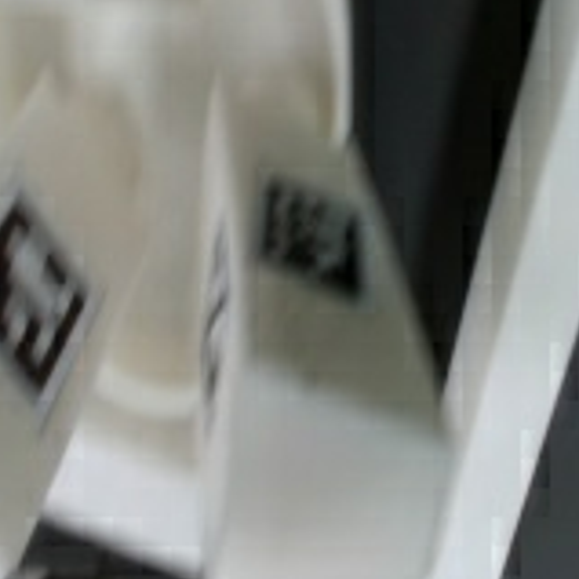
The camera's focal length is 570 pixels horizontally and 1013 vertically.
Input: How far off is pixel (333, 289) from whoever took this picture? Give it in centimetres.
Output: Along the camera's viewing axis, pixel (333, 289) is 10.2 cm out.
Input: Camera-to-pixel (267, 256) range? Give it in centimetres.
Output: Pixel (267, 256) has a depth from the camera of 10.3 cm.
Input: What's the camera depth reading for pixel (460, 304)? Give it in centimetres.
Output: From the lens, pixel (460, 304) is about 18.7 cm away.
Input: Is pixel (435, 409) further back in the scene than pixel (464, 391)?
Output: No
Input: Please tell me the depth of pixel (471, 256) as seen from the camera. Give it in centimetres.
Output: The distance from the camera to pixel (471, 256) is 18.2 cm.
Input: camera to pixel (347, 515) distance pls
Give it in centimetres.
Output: From the lens, pixel (347, 515) is about 9.1 cm away.
